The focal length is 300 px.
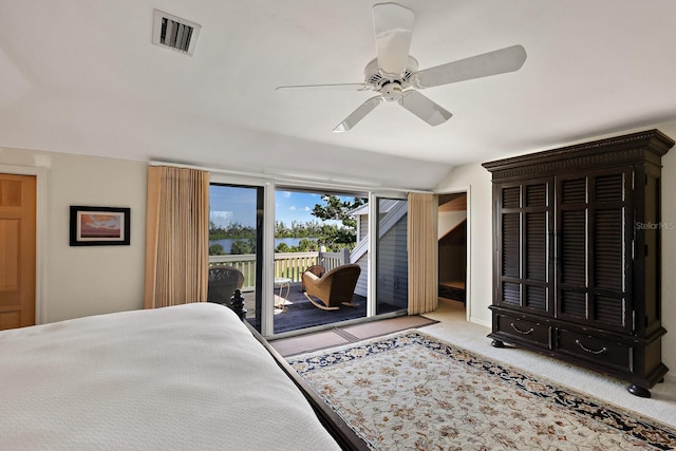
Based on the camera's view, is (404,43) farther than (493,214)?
No

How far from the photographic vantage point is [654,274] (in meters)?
2.80

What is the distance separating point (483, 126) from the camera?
2.94 m

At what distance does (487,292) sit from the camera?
4.38m

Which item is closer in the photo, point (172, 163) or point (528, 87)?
point (528, 87)

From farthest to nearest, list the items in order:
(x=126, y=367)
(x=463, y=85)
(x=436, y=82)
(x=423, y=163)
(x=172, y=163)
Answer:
(x=423, y=163) → (x=172, y=163) → (x=463, y=85) → (x=436, y=82) → (x=126, y=367)

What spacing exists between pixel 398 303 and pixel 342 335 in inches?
57.3

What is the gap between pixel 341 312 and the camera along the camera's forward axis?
5.14m

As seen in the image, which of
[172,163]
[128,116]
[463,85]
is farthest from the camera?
[172,163]

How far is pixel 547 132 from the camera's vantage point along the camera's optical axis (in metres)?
3.10

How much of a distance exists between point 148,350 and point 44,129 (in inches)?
90.9

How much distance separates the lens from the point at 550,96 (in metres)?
2.26

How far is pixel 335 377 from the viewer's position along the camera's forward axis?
2.84 metres

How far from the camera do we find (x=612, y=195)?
2752 millimetres

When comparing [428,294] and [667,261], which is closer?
[667,261]

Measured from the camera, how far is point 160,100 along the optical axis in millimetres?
2320

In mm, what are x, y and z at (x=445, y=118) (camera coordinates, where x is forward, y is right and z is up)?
(1911, 675, 672)

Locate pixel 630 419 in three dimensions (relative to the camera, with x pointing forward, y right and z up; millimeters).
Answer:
(2221, 2137, -1422)

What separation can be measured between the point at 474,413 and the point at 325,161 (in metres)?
2.95

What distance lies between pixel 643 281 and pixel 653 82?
1.61 metres

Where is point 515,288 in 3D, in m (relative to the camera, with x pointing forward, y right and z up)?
(3.42, 2.01, -0.71)

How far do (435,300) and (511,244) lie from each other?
2.09 metres

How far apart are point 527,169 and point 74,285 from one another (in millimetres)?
4666
